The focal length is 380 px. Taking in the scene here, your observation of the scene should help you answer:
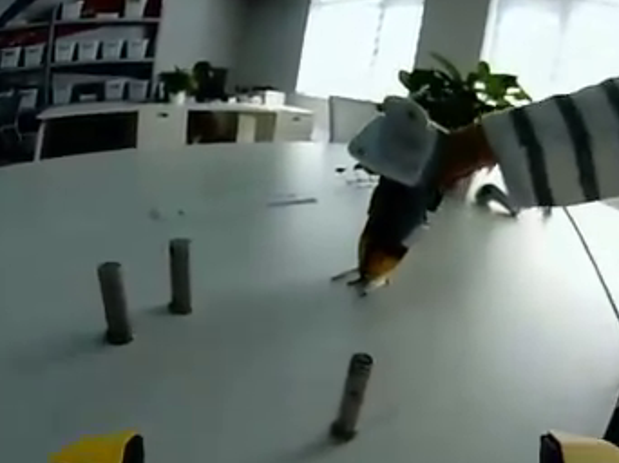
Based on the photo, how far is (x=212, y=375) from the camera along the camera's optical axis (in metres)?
0.26

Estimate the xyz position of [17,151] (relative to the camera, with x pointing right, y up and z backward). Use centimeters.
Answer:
(-340.1, 103.5, -344.2)

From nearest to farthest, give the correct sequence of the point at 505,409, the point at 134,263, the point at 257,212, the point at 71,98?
the point at 505,409 → the point at 134,263 → the point at 257,212 → the point at 71,98

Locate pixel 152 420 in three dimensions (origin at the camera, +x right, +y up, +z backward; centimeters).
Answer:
(-10.4, -11.9, -21.2)

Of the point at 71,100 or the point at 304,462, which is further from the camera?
the point at 71,100

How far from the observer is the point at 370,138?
0.33 meters

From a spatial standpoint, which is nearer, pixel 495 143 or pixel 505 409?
pixel 505 409

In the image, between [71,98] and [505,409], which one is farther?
[71,98]

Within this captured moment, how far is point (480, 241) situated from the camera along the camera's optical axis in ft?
2.06

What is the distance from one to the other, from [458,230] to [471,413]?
46.0 cm

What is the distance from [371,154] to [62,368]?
1.018 ft

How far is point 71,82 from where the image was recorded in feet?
13.15

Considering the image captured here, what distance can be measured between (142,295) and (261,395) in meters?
0.17

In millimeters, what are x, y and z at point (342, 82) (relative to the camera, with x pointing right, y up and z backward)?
(330, 1574, -3807)

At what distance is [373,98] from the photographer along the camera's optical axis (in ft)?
11.49

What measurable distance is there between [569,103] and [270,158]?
82.3cm

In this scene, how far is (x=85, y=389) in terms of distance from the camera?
0.731ft

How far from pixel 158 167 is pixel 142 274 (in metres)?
0.51

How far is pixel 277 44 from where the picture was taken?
4.67 m

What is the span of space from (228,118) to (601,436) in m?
4.12

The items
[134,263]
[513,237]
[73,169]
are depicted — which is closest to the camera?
[134,263]

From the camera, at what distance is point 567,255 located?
0.64 m

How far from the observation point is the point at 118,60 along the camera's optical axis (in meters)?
4.21
